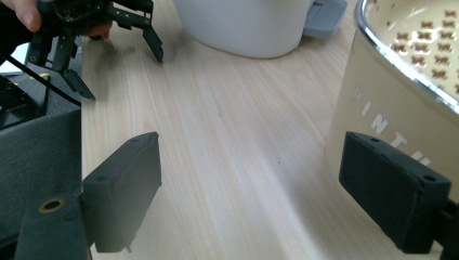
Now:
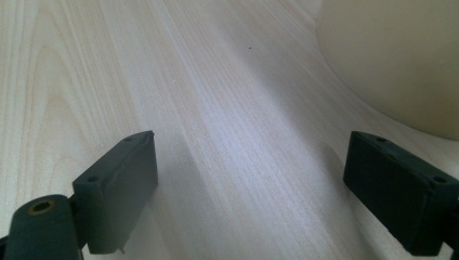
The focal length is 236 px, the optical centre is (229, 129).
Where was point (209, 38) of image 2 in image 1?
[252, 153]
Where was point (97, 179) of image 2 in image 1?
on the gripper
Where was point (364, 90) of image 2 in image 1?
[351, 204]
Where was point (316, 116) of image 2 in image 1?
[319, 219]
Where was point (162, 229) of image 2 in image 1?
out of view
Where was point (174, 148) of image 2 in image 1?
[231, 236]
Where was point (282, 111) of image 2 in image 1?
[297, 214]
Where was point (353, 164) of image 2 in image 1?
on the gripper
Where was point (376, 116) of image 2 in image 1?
[359, 222]
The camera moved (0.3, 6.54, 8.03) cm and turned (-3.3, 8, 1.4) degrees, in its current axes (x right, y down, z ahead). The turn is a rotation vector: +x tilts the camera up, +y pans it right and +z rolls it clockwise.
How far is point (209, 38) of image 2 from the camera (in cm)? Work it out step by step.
In image 1: (252, 153)
Lens distortion: small
Without the rotation = (252, 153) rotated by (3.3, -8, -1.4) degrees = (219, 139)
Shift in y = 139 - 38 = 101 px
Pixels from centre = 139 - 129 = 10 px
Depth = (focal length × move down - pixels from centre × move ahead) / shift = (236 × 6.54 - 10 × 8.03) / 101 = (1543.44 - 80.3) / 101 = 1463.14 / 101 = 14.5 cm
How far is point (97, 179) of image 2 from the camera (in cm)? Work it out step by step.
In image 1: it moves with the camera, so can't triangulate
Depth ≈ 5.7 cm
